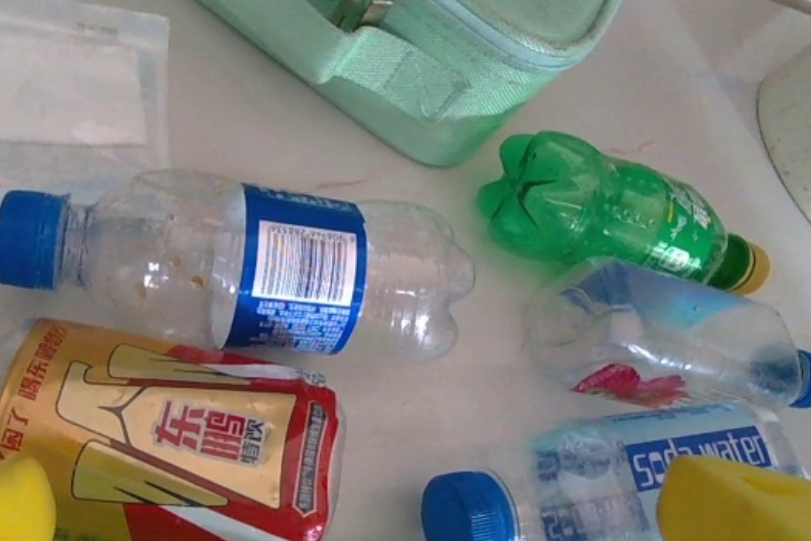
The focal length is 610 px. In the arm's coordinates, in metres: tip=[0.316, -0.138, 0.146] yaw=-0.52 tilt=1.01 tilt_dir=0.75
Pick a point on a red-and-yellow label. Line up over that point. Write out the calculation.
Red-and-yellow label: at (176, 450)
Spot straight below the gripper: (230, 531)
Error right in the picture ≈ -0.016 m
Error up in the picture ≈ 0.018 m
Picture right, in the arm's axes = (cos(yaw), sin(yaw)) = (cos(-0.52), sin(-0.52)) = (0.868, -0.497)
Picture up, in the arm's axes = (-sin(yaw), cos(yaw)) = (0.497, 0.868)
Move = error right × picture right + error up × picture up = -0.016 × (0.868, -0.497) + 0.018 × (0.497, 0.868) = (-0.005, 0.024) m
Goal = tip + move = (0.316, -0.138) + (-0.005, 0.024) = (0.311, -0.114) m
Length of the move = √((-0.005)² + 0.024²) = 0.025 m
Lined up to begin with (within 0.02 m)? 0.025 ≥ 0.02, so no
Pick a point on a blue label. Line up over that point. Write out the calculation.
Blue label: at (303, 279)
Spot straight below the gripper: (230, 531)
Error right in the picture ≈ 0.017 m
Error up in the picture ≈ 0.073 m
Picture right, in the arm's axes = (cos(yaw), sin(yaw)) = (cos(-0.52), sin(-0.52)) = (0.868, -0.497)
Picture up, in the arm's axes = (-sin(yaw), cos(yaw)) = (0.497, 0.868)
Move = error right × picture right + error up × picture up = 0.017 × (0.868, -0.497) + 0.073 × (0.497, 0.868) = (0.051, 0.055) m
Goal = tip + move = (0.316, -0.138) + (0.051, 0.055) = (0.367, -0.083) m
Length of the move = √(0.051² + 0.055²) = 0.075 m
Lined up to begin with (within 0.02 m)? 0.075 ≥ 0.02, so no
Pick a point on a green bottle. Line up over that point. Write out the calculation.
Green bottle: at (567, 203)
Spot straight below the gripper: (230, 531)
Error right in the picture ≈ 0.141 m
Error up in the picture ≈ 0.137 m
Picture right, in the arm's axes = (cos(yaw), sin(yaw)) = (cos(-0.52), sin(-0.52)) = (0.868, -0.497)
Picture up, in the arm's axes = (-sin(yaw), cos(yaw)) = (0.497, 0.868)
Move = error right × picture right + error up × picture up = 0.141 × (0.868, -0.497) + 0.137 × (0.497, 0.868) = (0.190, 0.049) m
Goal = tip + move = (0.316, -0.138) + (0.190, 0.049) = (0.506, -0.089) m
Length of the move = √(0.190² + 0.049²) = 0.196 m
Lined up to begin with (within 0.02 m)? 0.196 ≥ 0.02, so no
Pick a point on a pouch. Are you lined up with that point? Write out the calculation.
Pouch: at (427, 13)
Spot straight below the gripper: (230, 531)
Error right in the picture ≈ 0.056 m
Error up in the picture ≈ 0.186 m
Picture right, in the arm's axes = (cos(yaw), sin(yaw)) = (cos(-0.52), sin(-0.52)) = (0.868, -0.497)
Picture up, in the arm's axes = (-sin(yaw), cos(yaw)) = (0.497, 0.868)
Move = error right × picture right + error up × picture up = 0.056 × (0.868, -0.497) + 0.186 × (0.497, 0.868) = (0.141, 0.134) m
Goal = tip + move = (0.316, -0.138) + (0.141, 0.134) = (0.457, -0.004) m
Length of the move = √(0.141² + 0.134²) = 0.195 m
Lined up (within 0.02 m)? 0.195 ≥ 0.02, so no
